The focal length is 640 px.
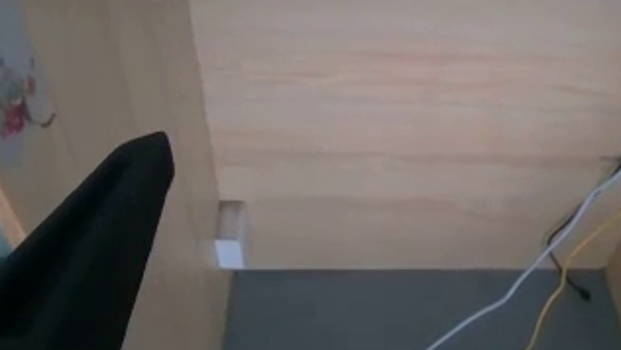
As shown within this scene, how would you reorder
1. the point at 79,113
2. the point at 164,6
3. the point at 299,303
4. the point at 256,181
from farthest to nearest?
the point at 299,303, the point at 256,181, the point at 164,6, the point at 79,113

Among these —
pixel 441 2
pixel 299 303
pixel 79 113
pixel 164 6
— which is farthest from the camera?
pixel 299 303

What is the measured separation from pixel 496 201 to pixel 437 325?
255mm

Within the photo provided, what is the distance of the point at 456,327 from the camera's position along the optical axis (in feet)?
3.76

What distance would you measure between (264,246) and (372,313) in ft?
0.76

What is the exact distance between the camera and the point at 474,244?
116.9cm

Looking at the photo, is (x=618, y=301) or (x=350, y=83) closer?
(x=350, y=83)

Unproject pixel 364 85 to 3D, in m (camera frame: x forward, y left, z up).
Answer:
(0.898, -0.076, 0.123)

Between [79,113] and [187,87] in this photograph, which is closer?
[79,113]

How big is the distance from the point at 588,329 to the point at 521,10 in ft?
2.11

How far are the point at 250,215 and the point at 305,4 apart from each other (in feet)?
1.39

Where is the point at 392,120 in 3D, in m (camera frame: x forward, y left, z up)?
(0.945, -0.121, 0.078)

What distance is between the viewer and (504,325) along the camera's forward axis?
45.15 inches

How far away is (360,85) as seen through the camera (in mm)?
898

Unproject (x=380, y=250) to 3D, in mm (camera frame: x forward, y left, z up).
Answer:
(1187, -130, -142)

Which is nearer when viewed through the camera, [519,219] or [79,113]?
[79,113]

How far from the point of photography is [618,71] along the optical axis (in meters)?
0.87

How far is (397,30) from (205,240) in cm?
42.0

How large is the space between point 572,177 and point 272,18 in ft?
1.85

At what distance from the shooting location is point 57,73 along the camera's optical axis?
43.2 cm

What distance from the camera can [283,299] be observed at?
1195 millimetres

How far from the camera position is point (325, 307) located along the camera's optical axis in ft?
3.87

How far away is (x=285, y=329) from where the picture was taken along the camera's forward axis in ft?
3.80
